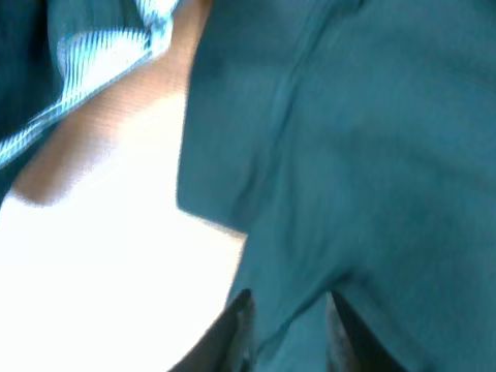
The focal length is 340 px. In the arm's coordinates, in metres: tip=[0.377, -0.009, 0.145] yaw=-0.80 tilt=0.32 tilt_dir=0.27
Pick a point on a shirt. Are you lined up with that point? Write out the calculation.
Shirt: at (427, 135)
Where the gripper would land: (257, 196)
Error right in the image: about 0.131 m
Error up in the image: about 0.046 m
Image right, in the arm's axes = (cos(yaw), sin(yaw)) = (cos(-0.80), sin(-0.80)) = (0.697, -0.717)
Image up, in the arm's axes = (-sin(yaw), cos(yaw)) = (0.717, 0.697)
Move = error right * image right + error up * image up = 0.131 * (0.697, -0.717) + 0.046 * (0.717, 0.697) = (0.124, -0.062) m
New position = tip + move = (0.377, -0.009) + (0.124, -0.062) = (0.501, -0.071) m
Distance to move = sqrt(0.124^2 + (-0.062)^2) = 0.139 m
Lined up (within 0.02 m)? 0.139 >= 0.02, so no
